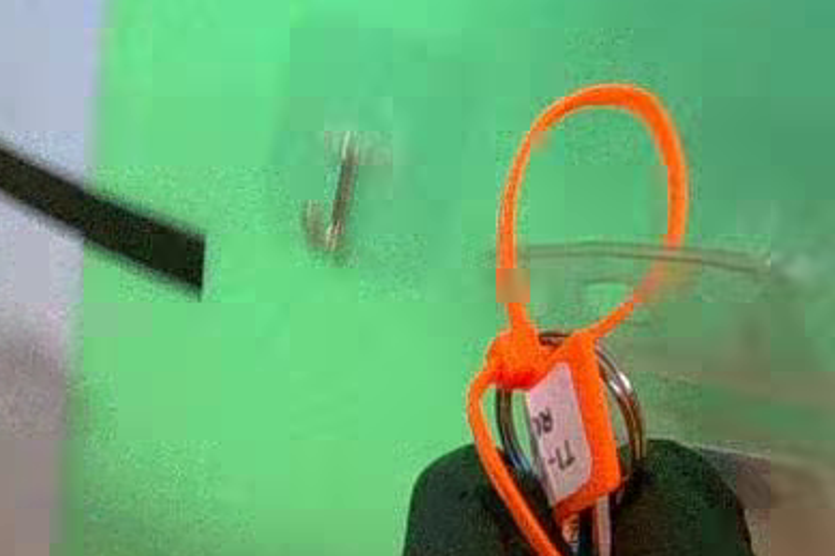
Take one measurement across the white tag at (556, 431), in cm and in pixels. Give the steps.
Real span ≈ 1.1 cm
Edges: (544, 378), (572, 493)
Span in the image = √((572 − 544)² + (493 − 378)²) = 118 px
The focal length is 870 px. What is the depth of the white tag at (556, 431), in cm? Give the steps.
Distance from the camera = focal length × real span / span in the image = 870 × 1.1 / 118 = 8.1 cm
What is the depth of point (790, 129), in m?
0.141
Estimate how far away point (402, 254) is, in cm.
18.3
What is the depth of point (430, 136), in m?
0.175
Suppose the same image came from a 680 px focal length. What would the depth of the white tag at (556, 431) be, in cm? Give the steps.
Distance from the camera = focal length × real span / span in the image = 680 × 1.1 / 118 = 6.3 cm
